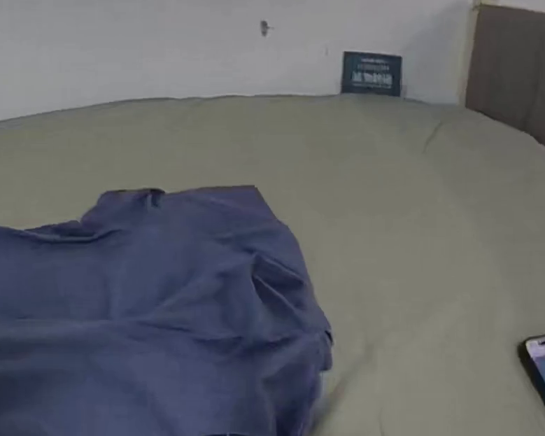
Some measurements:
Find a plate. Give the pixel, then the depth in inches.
No plate visible.
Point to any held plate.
No held plate in this image.
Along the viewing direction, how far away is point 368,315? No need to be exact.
13 inches.
